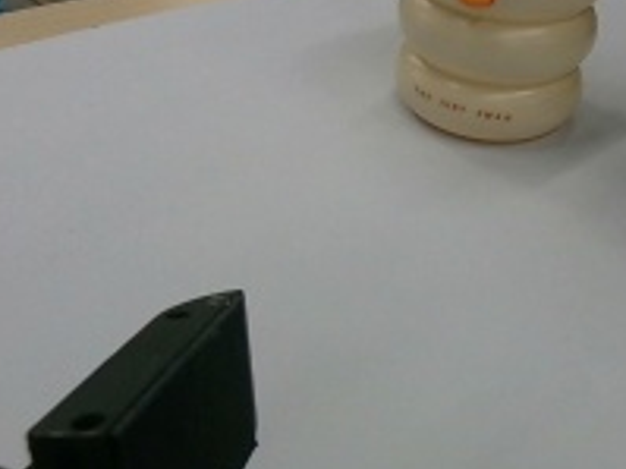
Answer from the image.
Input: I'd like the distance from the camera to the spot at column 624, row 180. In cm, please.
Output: 32.7
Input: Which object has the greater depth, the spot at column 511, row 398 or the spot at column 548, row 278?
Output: spot at column 548, row 278
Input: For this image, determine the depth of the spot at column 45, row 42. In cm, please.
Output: 43.2
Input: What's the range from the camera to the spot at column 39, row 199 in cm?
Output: 31.9
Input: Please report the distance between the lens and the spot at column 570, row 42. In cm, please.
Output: 31.6
